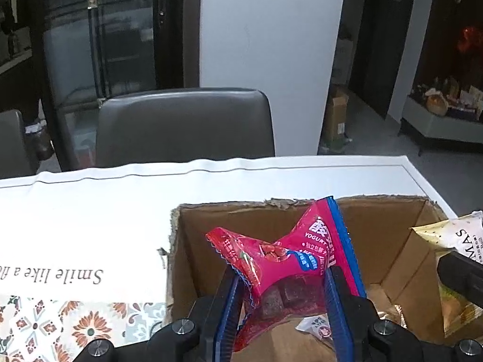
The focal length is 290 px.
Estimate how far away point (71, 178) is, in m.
0.454
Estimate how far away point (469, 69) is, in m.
2.033
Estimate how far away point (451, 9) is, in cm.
168.3
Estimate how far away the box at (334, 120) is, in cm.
152.1
